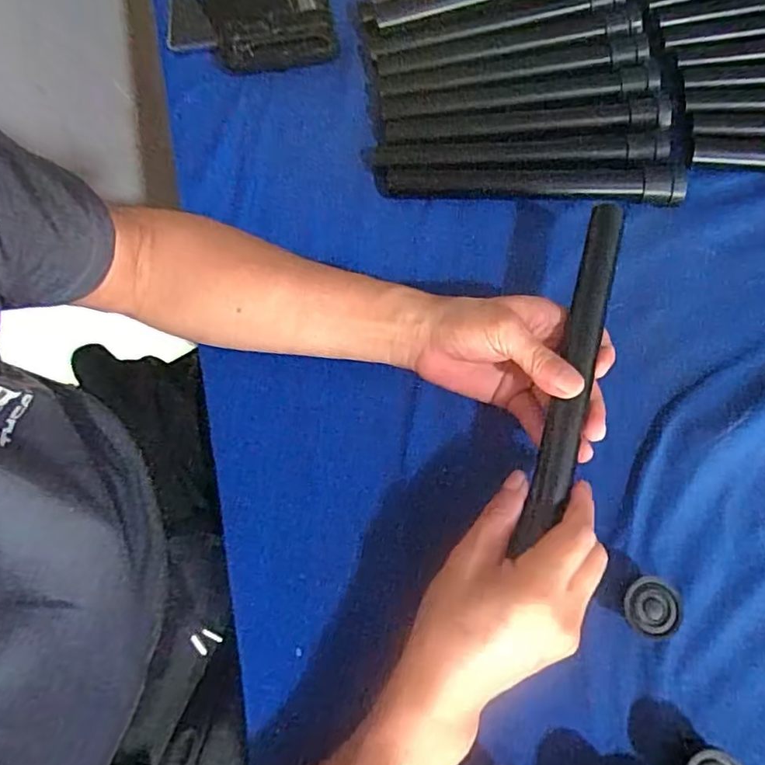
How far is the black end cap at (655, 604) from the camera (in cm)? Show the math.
Edge pixels: (652, 576), (652, 639)
Real span ≈ 4.0 cm
Span in the image = 639 − 576 = 63 px
Focal length ≈ 560 px
Distance from the camera = focal length × real span ÷ span in the image = 560 × 4.0 ÷ 63 = 35.6 cm
